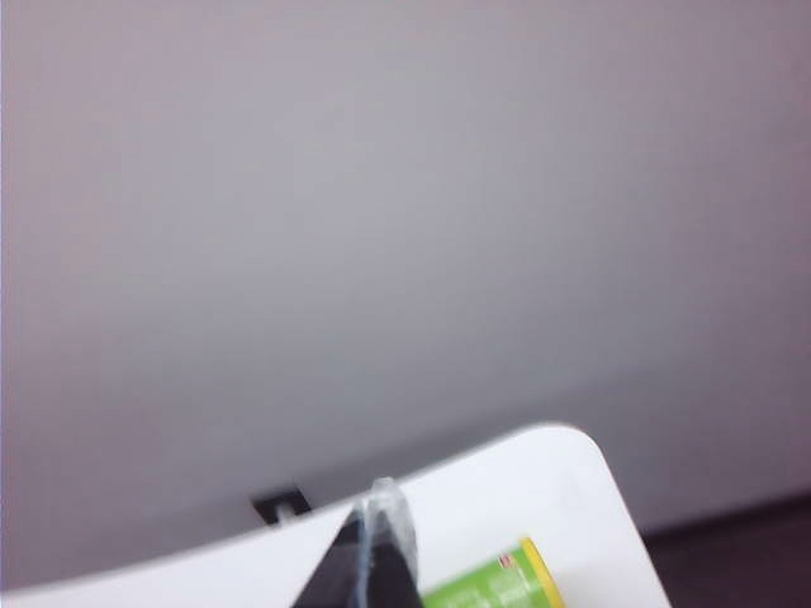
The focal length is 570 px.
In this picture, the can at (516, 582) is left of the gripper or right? Right
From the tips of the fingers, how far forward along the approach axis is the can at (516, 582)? 14.0 centimeters
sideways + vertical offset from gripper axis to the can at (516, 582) Right: 6.6 centimeters, down: 23.2 centimeters
